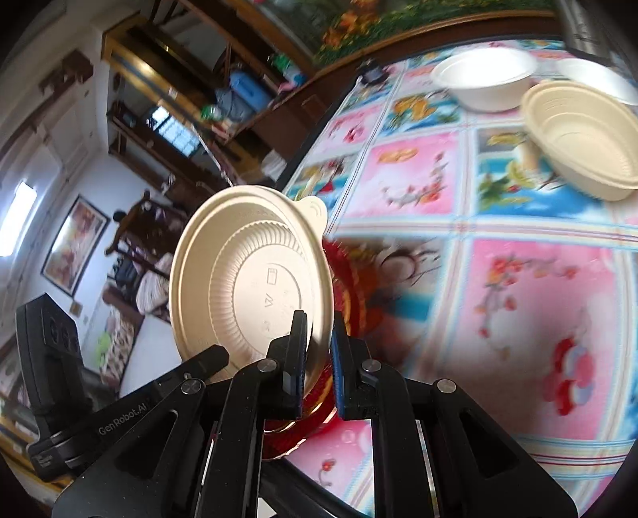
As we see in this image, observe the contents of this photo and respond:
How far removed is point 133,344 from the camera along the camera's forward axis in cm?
320.7

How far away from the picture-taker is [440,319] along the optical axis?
0.478 feet

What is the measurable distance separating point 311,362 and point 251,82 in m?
1.77

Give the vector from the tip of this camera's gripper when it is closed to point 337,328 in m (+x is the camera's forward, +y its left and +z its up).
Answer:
(-0.028, -0.008, 0.008)

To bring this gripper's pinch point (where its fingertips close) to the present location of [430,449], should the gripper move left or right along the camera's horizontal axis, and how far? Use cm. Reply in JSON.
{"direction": "right", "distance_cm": 3.2}

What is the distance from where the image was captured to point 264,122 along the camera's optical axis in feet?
4.77

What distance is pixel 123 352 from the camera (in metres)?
3.04

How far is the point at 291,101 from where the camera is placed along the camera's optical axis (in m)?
1.25

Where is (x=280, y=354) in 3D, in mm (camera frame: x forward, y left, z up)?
(89, 13, -36)

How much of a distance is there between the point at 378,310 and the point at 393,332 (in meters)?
0.02

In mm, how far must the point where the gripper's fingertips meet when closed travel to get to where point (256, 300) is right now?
66

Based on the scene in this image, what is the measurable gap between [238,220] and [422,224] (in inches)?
5.90

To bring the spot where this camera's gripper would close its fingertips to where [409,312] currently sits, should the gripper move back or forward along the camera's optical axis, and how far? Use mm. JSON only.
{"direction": "forward", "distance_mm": 35}

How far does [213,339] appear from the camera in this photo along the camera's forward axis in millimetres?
180

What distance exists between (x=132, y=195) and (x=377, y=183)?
5082 millimetres

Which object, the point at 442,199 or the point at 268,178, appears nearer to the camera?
the point at 442,199

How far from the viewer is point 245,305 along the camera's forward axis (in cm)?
18.3

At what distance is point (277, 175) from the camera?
6.421ft

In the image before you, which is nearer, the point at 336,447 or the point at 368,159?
the point at 336,447

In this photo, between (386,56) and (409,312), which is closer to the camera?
(409,312)

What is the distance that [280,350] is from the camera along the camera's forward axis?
0.297ft

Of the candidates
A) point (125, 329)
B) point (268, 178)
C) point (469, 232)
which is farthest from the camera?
point (125, 329)

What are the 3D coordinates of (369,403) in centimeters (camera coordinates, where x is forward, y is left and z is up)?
(6.7, -1.7, -4.5)

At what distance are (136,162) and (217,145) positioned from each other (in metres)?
3.04

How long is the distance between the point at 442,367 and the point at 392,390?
0.09 m

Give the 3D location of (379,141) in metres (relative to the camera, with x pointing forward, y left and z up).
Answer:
(0.306, -0.088, 0.165)

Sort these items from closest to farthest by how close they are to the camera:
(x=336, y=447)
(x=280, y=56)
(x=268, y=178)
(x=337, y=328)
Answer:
(x=337, y=328) < (x=336, y=447) < (x=280, y=56) < (x=268, y=178)
